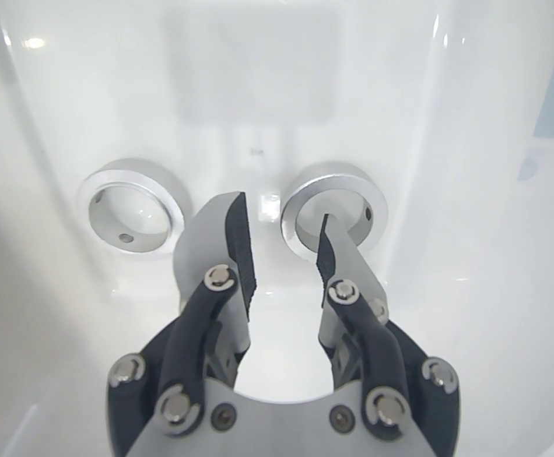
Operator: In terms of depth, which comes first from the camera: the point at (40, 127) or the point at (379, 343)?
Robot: the point at (379, 343)
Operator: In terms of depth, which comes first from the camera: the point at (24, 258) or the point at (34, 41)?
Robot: the point at (34, 41)
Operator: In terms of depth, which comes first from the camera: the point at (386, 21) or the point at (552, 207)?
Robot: the point at (386, 21)
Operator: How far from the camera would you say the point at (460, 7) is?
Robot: 9.7 centimeters
